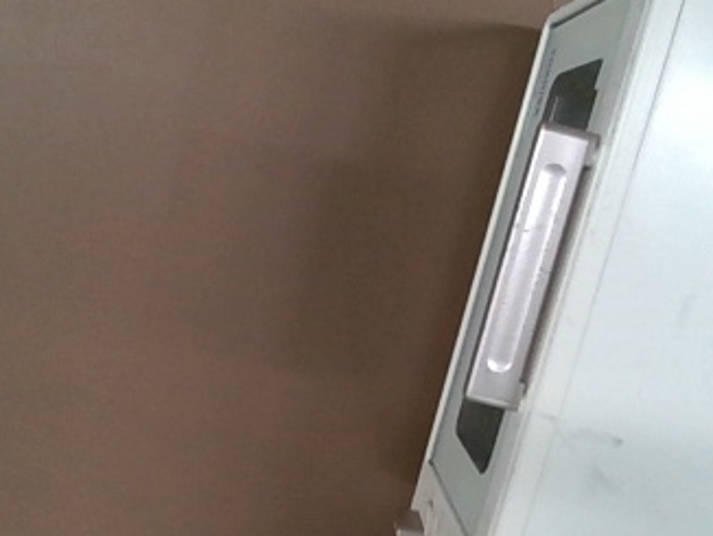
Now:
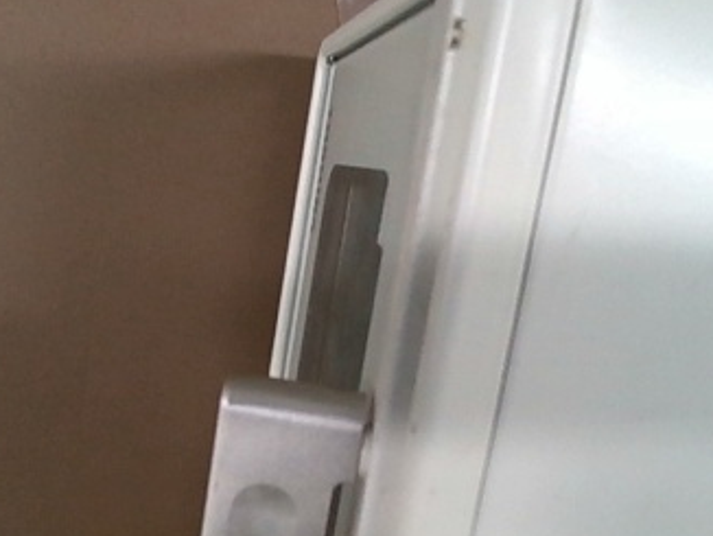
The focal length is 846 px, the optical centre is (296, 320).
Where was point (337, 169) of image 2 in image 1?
[558, 79]
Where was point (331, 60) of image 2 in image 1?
[553, 25]
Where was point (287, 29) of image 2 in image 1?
[522, 11]
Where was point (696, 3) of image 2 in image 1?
out of view
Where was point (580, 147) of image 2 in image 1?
[685, 34]
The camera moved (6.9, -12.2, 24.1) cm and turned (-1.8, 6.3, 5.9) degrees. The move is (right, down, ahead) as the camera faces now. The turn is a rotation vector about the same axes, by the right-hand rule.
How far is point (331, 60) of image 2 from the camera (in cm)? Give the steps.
In image 1: (553, 25)
Lens distortion: small
Corrected for the turn = (553, 25) rotated by (1.8, -6.3, -5.9) degrees = (425, -17)
Parallax in x = 425 - 331 = 94 px
Pixels from centre = 425 - 296 = 129 px
Depth = (focal length · move right - pixels from centre · move ahead) / parallax = (846 · 6.9 - 129 · 24.1) / 94 = (5837.4 - 3108.9) / 94 = 2728.5 / 94 = 29.0 cm
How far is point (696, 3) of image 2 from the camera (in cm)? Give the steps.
In image 1: out of view, so can't triangulate
Depth ≈ 12.8 cm
